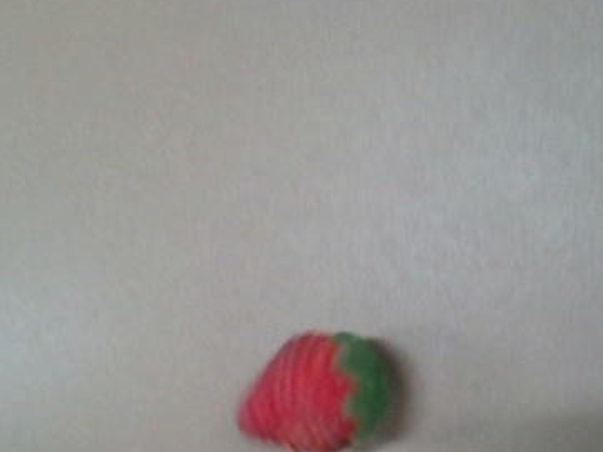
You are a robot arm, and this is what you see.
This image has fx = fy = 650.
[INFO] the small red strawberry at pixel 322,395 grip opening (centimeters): 4
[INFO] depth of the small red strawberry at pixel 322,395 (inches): 7
